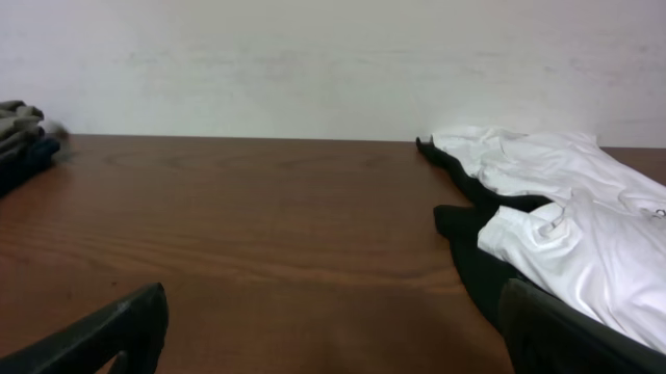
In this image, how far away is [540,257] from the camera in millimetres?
318

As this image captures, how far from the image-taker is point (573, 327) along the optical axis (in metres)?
0.07

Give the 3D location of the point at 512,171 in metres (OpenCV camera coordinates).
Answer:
(0.250, -0.019, 0.459)

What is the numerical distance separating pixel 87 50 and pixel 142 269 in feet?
1.48

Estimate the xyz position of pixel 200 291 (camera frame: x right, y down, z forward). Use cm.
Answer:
(-12.3, 10.1, 32.0)

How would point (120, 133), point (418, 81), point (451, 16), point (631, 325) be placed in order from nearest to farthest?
point (631, 325)
point (451, 16)
point (418, 81)
point (120, 133)

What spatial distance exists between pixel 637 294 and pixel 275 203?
0.38 metres

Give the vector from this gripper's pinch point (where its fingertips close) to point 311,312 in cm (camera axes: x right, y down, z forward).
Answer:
(-1.6, 7.7, 20.3)

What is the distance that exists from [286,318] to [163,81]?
494mm

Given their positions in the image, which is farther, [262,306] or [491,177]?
[491,177]

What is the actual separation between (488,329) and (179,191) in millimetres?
413

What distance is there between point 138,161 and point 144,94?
13.4 cm

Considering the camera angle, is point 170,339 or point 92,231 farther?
point 92,231

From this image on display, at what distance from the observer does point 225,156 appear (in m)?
0.58

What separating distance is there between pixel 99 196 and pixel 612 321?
0.59 metres

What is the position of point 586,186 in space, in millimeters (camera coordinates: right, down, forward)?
(325, 1, 423)

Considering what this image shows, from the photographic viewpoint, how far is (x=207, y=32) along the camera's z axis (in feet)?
1.77

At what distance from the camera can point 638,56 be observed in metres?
0.50

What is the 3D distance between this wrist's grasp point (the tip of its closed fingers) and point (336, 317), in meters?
0.21

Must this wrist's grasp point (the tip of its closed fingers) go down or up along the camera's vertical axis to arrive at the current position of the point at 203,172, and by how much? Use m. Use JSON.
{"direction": "up", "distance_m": 0.055}

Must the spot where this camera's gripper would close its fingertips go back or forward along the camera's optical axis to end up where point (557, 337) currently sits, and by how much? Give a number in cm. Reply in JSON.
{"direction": "back", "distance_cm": 2.4}

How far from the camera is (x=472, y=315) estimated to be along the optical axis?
29.2cm

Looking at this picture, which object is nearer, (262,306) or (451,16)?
(262,306)

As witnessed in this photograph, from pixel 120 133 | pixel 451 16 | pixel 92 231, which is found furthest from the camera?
pixel 120 133

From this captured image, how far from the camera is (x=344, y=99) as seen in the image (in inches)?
22.78

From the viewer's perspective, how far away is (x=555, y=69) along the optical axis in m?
0.52

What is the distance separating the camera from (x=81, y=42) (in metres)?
0.57
